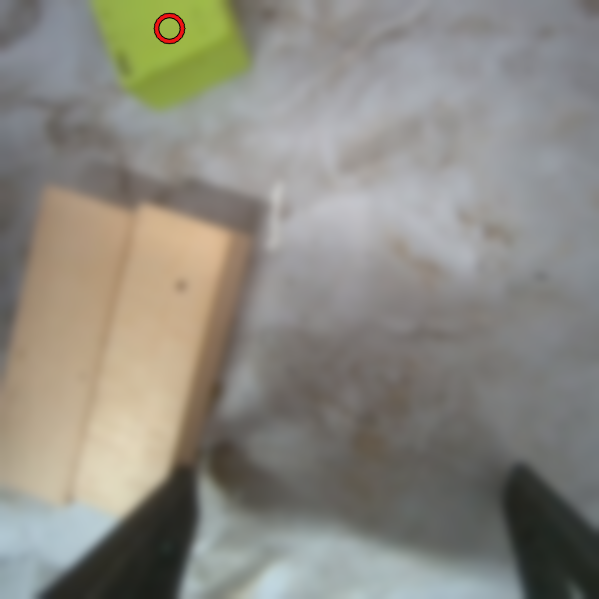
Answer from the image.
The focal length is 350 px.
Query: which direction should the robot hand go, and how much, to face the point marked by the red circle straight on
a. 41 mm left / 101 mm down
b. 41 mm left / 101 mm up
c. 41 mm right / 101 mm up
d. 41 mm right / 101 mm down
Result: b
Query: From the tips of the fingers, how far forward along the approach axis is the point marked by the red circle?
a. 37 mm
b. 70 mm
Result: a
